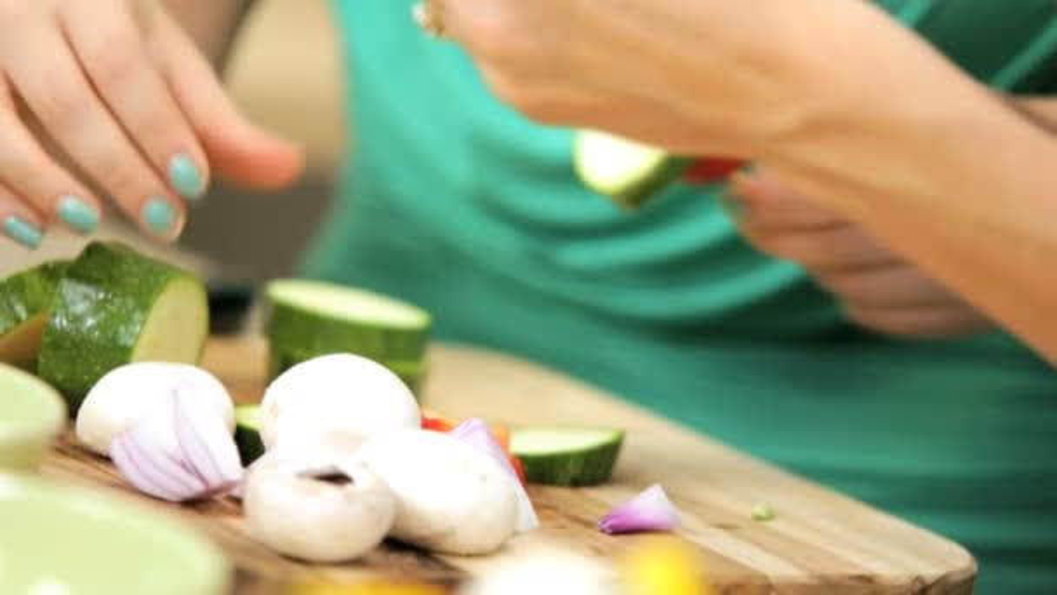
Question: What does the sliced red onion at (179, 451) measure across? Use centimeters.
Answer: 3.6 cm.

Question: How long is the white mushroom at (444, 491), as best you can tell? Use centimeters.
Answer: 4.7 cm.

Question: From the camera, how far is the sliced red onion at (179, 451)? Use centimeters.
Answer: 77.9 cm.

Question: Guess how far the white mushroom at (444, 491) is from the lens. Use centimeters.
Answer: 75.9 cm.

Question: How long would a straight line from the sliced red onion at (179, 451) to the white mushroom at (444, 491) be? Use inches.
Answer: 3.1 in.

